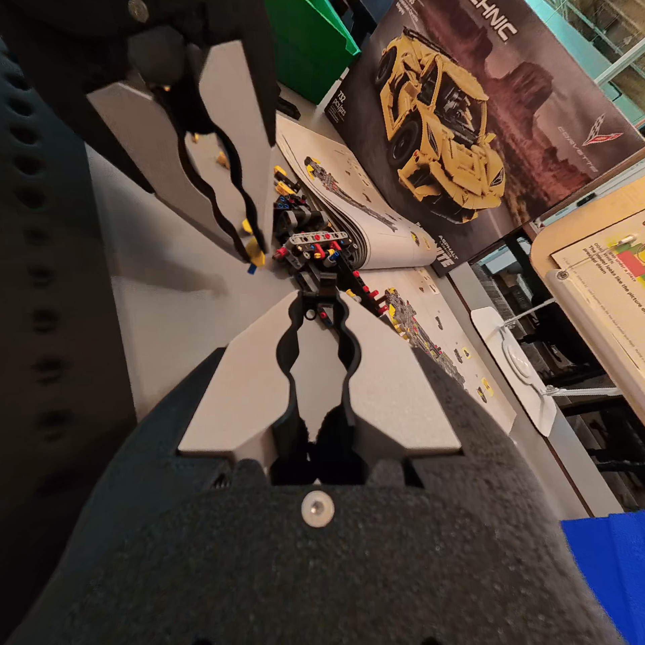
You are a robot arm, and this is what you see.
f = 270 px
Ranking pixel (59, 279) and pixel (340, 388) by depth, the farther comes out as pixel (340, 388).
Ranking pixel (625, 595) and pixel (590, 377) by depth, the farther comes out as pixel (590, 377).
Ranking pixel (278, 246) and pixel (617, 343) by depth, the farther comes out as pixel (617, 343).
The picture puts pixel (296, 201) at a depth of 263 mm.
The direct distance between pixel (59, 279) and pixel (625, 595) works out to 465 mm.
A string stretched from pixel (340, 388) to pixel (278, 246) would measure 142 mm.
